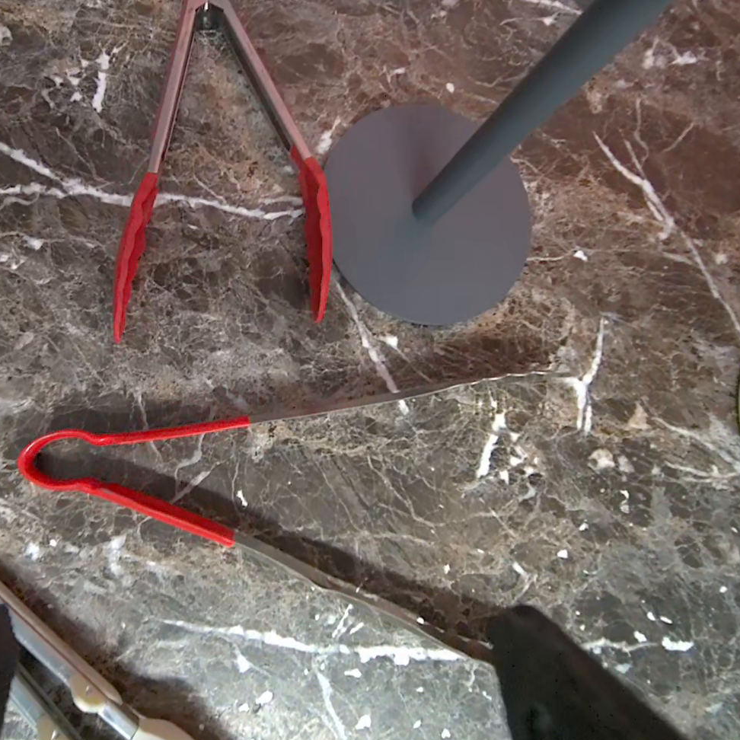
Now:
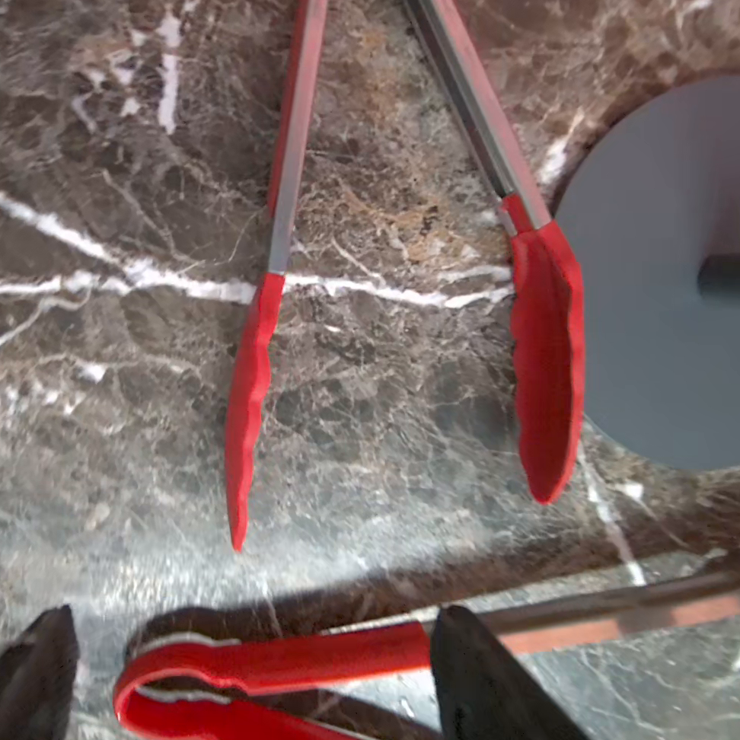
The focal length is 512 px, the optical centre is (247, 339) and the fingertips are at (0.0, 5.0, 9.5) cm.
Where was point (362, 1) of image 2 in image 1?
[213, 56]
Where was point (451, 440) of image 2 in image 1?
[270, 301]
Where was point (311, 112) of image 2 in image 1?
[178, 98]
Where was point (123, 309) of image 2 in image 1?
[59, 206]
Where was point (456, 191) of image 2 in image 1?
[268, 154]
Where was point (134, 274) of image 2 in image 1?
[68, 186]
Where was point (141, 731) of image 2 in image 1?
[37, 481]
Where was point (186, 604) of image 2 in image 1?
[82, 408]
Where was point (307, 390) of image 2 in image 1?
[175, 263]
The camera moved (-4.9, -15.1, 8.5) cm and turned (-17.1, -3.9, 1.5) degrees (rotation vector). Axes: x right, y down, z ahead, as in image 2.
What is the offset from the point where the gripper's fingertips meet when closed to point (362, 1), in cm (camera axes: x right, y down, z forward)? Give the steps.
Same point in image 1: (213, 56)
Lens distortion: small, but non-square pixels can throw off triangulation
Depth by eye ≈ 18.9 cm
Right of the camera ≈ 4.3 cm
Down from the camera ≈ -11.7 cm
From the fingertips = (right, down, depth) - fingertips = (4.3, -11.7, 18.9) - (0.0, 5.0, 9.5) = (4.3, -16.7, 9.4) cm
Would the fingertips close on that exact spot? no
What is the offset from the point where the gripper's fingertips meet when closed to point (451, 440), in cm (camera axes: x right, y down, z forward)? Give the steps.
Same point in image 1: (270, 301)
Lens distortion: small
Without the rotation = (270, 301) rotated by (17.1, 3.9, -1.5) degrees = (305, 137)
Parallax in y = 137 - 440 = -303 px
Pixels from centre = 137 - 339 = -202 px
Depth = (focal length × move down - pixels from centre × move ahead) / parallax = (512 × (-15.1) - (-202) × 8.5) / (-303) = (-7731.2 - (-1717)) / (-303) = -6014.2 / (-303) = 19.8 cm
Right of the camera ≈ 7.9 cm
Down from the camera ≈ 3.6 cm
From the fingertips = (right, down, depth) - fingertips = (7.9, 3.6, 19.8) - (0.0, 5.0, 9.5) = (7.9, -1.4, 10.3) cm
Would the fingertips close on that exact spot? no
